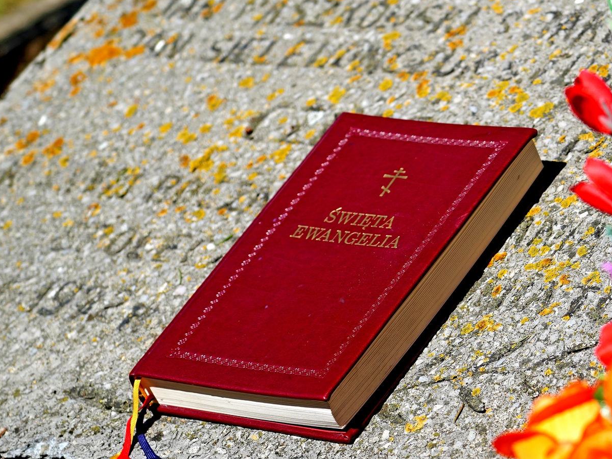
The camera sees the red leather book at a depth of 32.1 in.
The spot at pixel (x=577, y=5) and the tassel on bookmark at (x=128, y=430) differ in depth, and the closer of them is the tassel on bookmark at (x=128, y=430).
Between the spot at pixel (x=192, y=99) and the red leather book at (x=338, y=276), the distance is 12.8 in.
